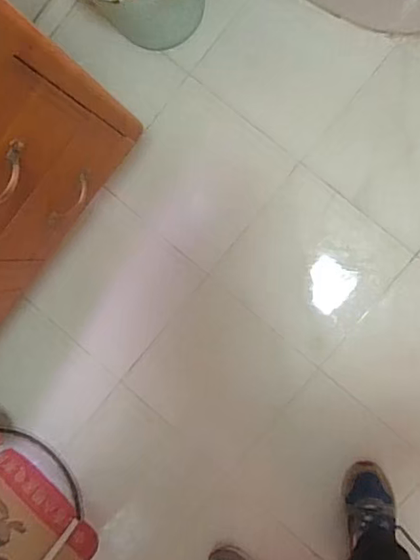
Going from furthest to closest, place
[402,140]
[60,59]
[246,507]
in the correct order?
[246,507], [402,140], [60,59]

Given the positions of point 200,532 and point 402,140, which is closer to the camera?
point 402,140

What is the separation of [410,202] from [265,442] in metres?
0.582

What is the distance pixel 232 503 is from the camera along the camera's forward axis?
1.146m

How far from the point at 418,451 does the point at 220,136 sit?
76.4cm

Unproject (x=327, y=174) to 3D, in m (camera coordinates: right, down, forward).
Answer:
(0.241, -0.217, 1.049)

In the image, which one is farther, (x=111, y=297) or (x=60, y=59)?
(x=111, y=297)

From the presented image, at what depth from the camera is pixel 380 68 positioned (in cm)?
103.2

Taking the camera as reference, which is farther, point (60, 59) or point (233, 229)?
point (233, 229)

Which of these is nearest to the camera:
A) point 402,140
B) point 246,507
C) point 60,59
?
point 60,59

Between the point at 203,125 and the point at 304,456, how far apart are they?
728 millimetres

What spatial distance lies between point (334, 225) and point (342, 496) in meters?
0.551

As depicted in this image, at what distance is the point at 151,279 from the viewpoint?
44.84 inches

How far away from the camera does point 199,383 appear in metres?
1.142

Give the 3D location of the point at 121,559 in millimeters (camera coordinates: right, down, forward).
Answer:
(-192, 604, 1150)

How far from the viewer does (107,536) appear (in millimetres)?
1149

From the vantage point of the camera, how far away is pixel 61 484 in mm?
1142

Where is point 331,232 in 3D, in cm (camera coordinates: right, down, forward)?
(24.5, -9.7, 104.1)

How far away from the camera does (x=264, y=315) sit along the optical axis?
3.608 feet

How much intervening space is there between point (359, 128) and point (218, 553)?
0.921 m

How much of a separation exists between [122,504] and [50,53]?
3.169 ft

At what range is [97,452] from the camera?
3.799 feet

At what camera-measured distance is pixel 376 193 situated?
1.034m
